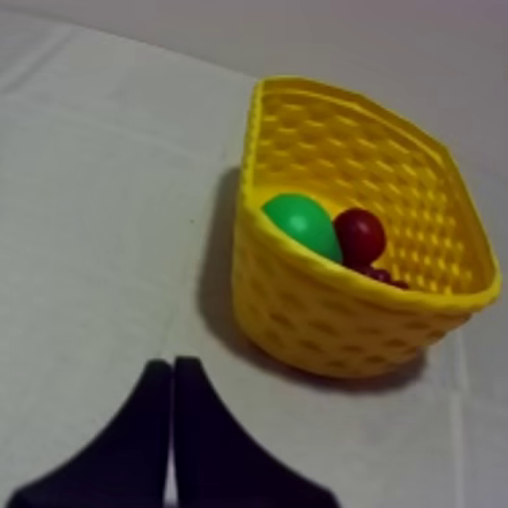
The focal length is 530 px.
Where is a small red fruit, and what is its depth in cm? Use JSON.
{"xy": [360, 233], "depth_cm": 36.9}
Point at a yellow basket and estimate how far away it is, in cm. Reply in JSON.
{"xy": [334, 150], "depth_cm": 42.6}
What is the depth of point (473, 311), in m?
0.253
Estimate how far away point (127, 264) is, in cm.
35.5
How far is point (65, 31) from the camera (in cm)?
57.1
